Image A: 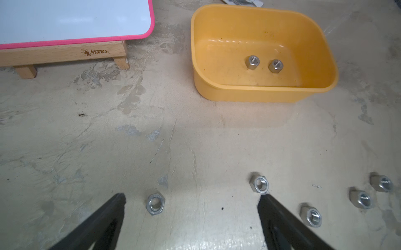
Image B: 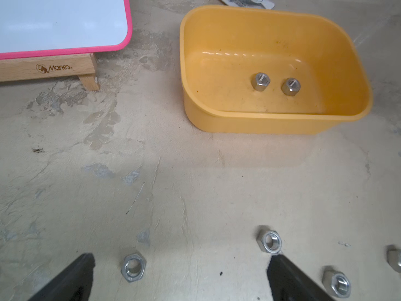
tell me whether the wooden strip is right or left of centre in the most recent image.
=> left
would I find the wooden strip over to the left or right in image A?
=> left
